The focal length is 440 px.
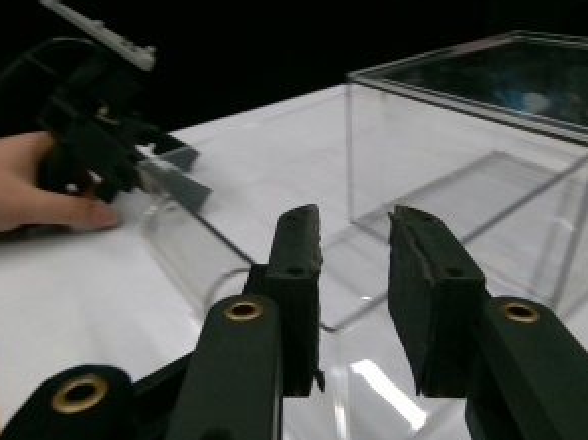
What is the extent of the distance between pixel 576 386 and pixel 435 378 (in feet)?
0.096

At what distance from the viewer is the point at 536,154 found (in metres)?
0.196

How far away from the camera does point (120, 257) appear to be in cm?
32.3

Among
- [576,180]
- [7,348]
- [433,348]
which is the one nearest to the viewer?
[433,348]

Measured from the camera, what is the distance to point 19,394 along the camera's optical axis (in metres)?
0.228

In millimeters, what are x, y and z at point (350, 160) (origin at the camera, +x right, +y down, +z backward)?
(39, -41, -303)

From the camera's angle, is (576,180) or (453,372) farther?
(576,180)

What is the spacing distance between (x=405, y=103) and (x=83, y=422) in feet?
0.768

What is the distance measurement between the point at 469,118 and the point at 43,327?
0.269 m

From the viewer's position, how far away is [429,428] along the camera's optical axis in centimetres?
19.1

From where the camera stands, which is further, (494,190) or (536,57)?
(536,57)

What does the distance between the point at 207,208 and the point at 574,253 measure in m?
0.268

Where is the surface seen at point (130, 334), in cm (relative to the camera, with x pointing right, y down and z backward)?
(-9.4, 6.6, -25.7)

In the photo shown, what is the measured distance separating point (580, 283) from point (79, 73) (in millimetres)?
348

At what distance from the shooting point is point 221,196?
387 mm

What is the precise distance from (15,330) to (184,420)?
270 mm

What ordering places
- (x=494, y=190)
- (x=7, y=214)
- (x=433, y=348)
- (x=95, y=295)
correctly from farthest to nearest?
(x=7, y=214)
(x=95, y=295)
(x=494, y=190)
(x=433, y=348)

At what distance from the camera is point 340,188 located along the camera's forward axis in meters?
0.385

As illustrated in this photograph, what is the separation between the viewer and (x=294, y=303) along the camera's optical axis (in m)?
0.075

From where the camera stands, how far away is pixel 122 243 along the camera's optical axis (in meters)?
0.338

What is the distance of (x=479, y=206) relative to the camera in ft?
0.813

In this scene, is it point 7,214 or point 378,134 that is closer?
point 378,134

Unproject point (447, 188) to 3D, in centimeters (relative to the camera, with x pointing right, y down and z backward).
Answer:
(9.3, -1.9, -26.2)
